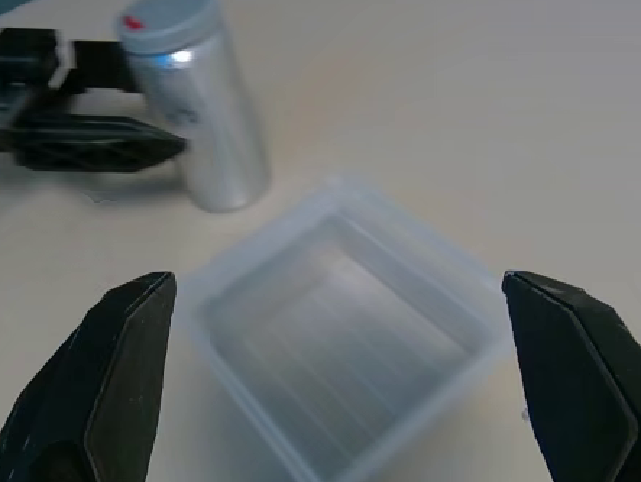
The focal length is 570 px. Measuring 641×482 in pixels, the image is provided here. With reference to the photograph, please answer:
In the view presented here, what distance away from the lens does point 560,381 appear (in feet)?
0.331

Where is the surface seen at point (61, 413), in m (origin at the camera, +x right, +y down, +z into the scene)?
(-0.038, 0.025, 0.080)

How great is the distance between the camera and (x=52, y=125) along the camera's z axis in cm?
28.9

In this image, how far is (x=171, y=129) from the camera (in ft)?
0.987

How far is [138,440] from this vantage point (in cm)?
9.6

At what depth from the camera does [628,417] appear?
8.0cm

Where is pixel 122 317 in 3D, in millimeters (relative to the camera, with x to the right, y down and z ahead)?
(-35, 14, 100)

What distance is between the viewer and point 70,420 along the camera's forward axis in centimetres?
7.9

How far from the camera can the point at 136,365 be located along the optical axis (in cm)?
10.0

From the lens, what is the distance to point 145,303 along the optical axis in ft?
0.354

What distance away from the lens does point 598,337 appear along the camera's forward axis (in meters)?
0.095

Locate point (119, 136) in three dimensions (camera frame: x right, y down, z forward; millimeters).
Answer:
(-103, -53, 290)
